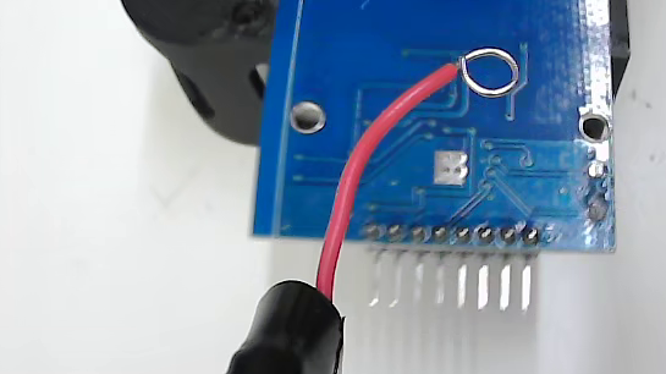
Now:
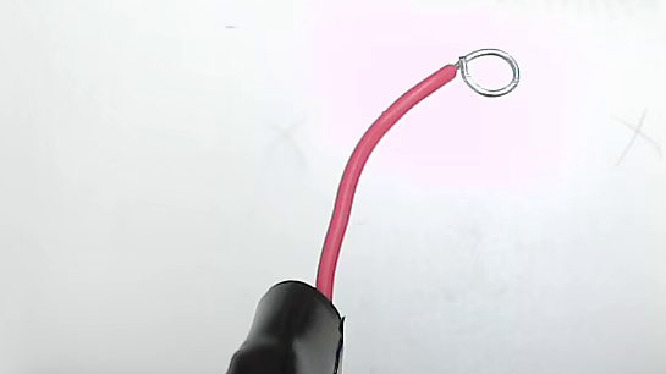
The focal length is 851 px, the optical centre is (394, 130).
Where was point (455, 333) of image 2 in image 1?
out of view
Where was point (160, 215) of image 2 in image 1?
out of view
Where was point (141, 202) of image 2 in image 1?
out of view
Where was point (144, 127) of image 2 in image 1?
out of view
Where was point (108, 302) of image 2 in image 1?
out of view
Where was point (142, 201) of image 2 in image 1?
out of view
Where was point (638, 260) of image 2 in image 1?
out of view
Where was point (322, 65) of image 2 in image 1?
out of view
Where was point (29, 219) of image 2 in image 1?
out of view
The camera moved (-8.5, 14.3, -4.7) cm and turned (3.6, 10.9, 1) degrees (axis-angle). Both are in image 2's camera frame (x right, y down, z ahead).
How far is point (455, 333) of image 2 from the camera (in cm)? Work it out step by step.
Match in image 1: out of view, so can't triangulate
Estimated depth ≈ 22.8 cm
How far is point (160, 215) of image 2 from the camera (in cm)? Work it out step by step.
Match in image 1: out of view, so can't triangulate
Estimated depth ≈ 23.9 cm
